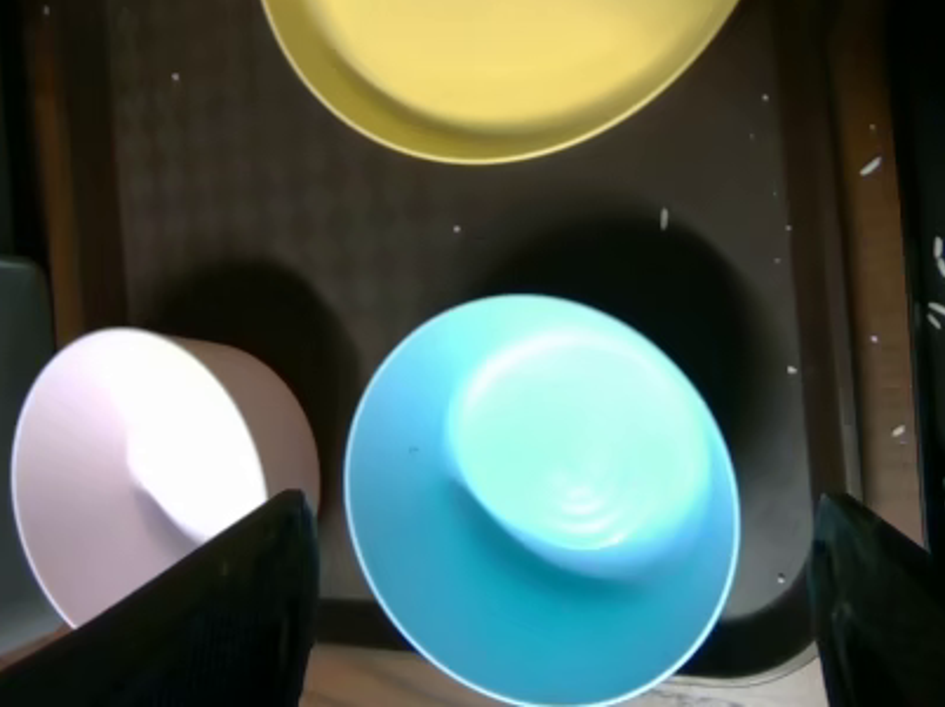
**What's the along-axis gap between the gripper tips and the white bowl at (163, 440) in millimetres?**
185

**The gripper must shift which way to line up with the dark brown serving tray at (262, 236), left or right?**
left

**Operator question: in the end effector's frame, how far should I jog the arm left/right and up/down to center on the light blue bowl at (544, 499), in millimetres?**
left 5; down 107

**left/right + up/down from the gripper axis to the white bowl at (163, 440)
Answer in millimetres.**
left 163; down 119

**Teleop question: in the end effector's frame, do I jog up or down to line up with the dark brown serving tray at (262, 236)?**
down

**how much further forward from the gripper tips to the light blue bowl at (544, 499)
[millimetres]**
137

